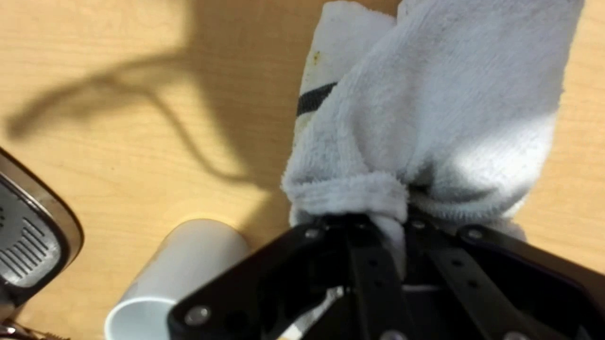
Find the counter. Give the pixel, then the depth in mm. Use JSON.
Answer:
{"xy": [117, 188], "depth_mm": 271}

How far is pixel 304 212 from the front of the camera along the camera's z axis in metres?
0.134

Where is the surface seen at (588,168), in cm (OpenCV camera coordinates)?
(18.9, -0.2, 23.2)

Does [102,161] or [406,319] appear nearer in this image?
[406,319]

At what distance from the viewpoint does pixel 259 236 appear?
0.922 ft

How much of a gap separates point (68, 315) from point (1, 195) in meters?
0.152

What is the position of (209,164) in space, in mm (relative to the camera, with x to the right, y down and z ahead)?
(-71, -5, 255)

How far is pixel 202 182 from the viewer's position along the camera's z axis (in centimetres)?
26.2

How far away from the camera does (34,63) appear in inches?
9.05

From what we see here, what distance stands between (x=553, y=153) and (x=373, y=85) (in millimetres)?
171

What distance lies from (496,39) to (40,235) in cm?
33.0

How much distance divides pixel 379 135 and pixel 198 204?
18.2cm

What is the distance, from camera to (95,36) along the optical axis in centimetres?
21.9

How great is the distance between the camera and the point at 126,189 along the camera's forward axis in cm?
27.0

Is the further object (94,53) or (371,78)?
(94,53)

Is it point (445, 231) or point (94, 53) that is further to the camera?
point (94, 53)

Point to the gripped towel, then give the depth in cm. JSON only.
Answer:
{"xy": [435, 108], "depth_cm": 13.3}

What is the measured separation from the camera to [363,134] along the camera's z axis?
133 mm

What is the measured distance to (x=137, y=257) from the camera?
303mm
